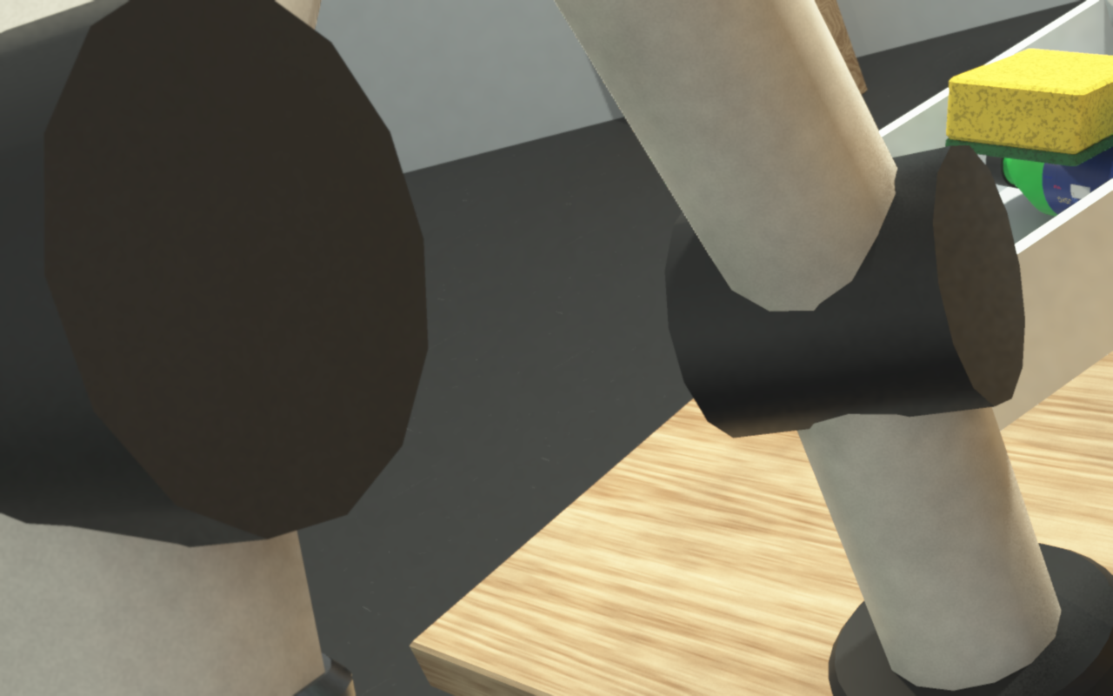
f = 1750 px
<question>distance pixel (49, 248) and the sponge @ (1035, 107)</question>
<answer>712 mm</answer>
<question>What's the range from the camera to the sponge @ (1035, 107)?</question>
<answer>867 mm</answer>
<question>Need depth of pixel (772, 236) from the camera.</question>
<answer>534 mm</answer>
